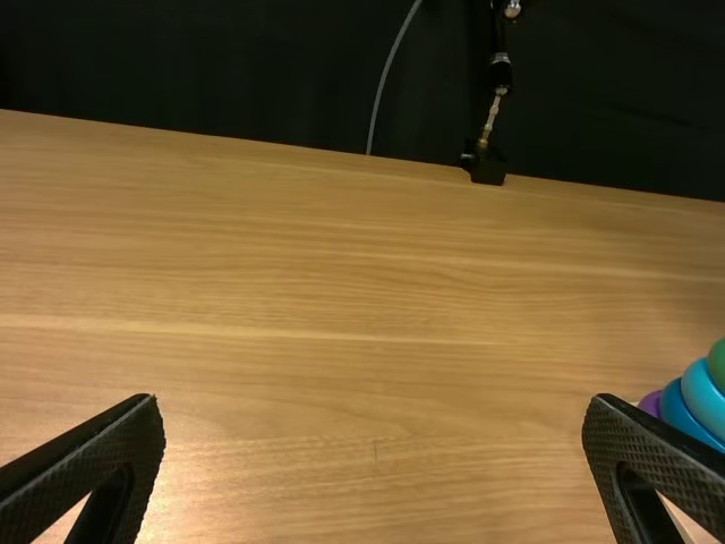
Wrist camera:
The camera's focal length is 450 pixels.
**Tell me how far it is between point (544, 115) and point (352, 37). Report lengths in meters. Just the number.**
0.332

**what's the real distance point (437, 342) to point (658, 449)
Report lengths in meters. Just the number.**
0.268

**Point (8, 390) or point (235, 100), farther from camera?**
point (235, 100)

**Please determine how far apart point (8, 390) and point (261, 515) are. Report lengths in meters. Just the number.**
0.156

**What's the camera's distance to point (352, 37)? Report lengths in meters. Just the number.**
0.605

